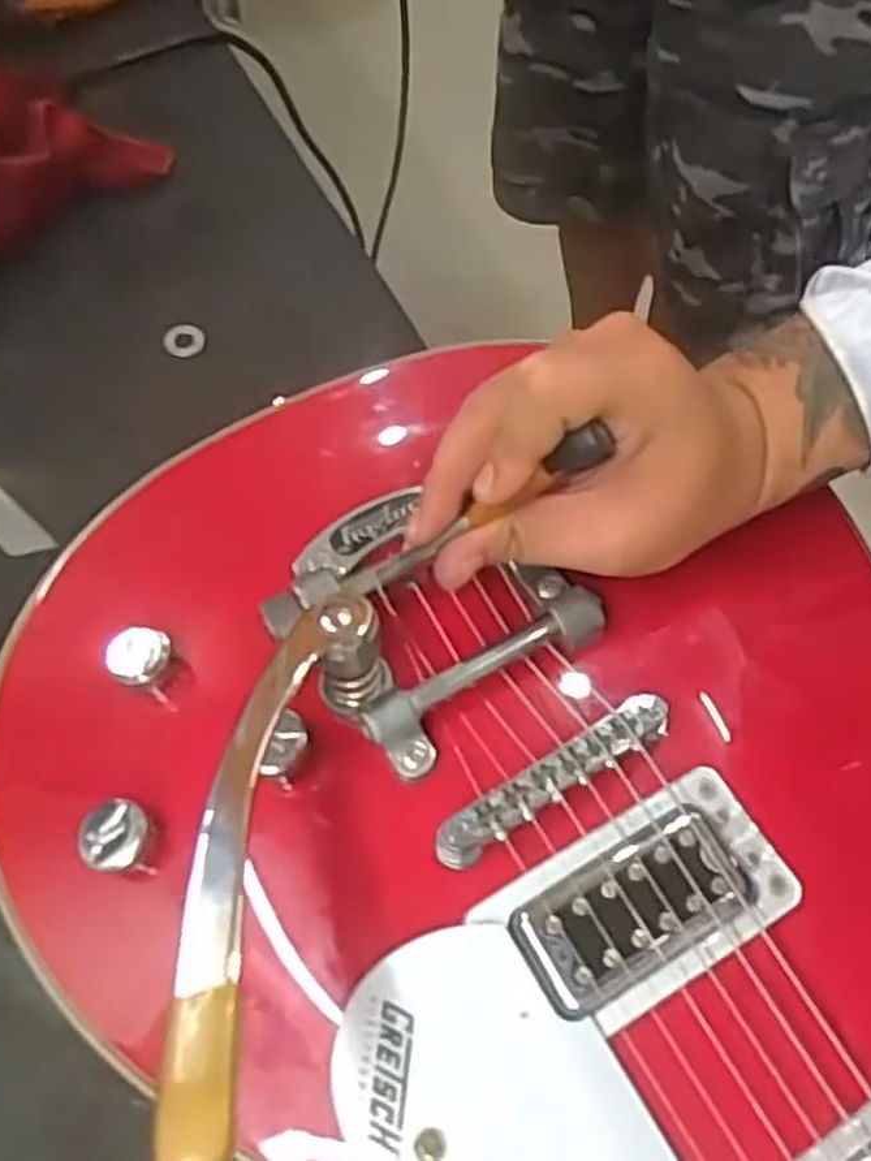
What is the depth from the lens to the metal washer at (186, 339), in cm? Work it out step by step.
Opposite edges: (162, 341), (205, 341)
True size across the line of sight ≈ 2.2 cm
Size in pixels = 205 - 162 = 43 px
Focal length ≈ 920 px
Distance from the camera = focal length · true size / size in pixels = 920 · 2.2 / 43 = 47.1 cm
